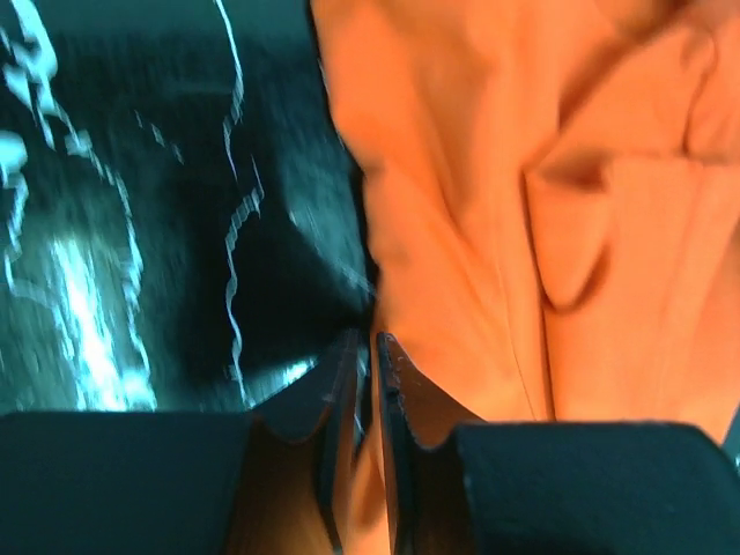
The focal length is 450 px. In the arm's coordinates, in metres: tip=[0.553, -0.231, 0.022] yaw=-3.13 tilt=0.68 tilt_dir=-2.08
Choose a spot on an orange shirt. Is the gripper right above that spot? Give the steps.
Orange shirt: at (546, 147)
Spot straight below the gripper: (364, 338)
Gap right in the picture ≈ 0.063 m
Gap up in the picture ≈ 0.062 m
Picture right, in the arm's axes = (cos(yaw), sin(yaw)) = (cos(-3.13), sin(-3.13)) = (-1.000, -0.012)
Picture up, in the arm's axes = (-sin(yaw), cos(yaw)) = (0.012, -1.000)
Move = gap right × picture right + gap up × picture up = 0.063 × (-1.000, -0.012) + 0.062 × (0.012, -1.000) = (-0.062, -0.063) m
Goal = tip + move = (0.553, -0.231) + (-0.062, -0.063) = (0.491, -0.294) m
Length of the move = √((-0.062)² + (-0.063)²) = 0.088 m
Lined up (within 0.02 m)? 0.088 ≥ 0.02, so no
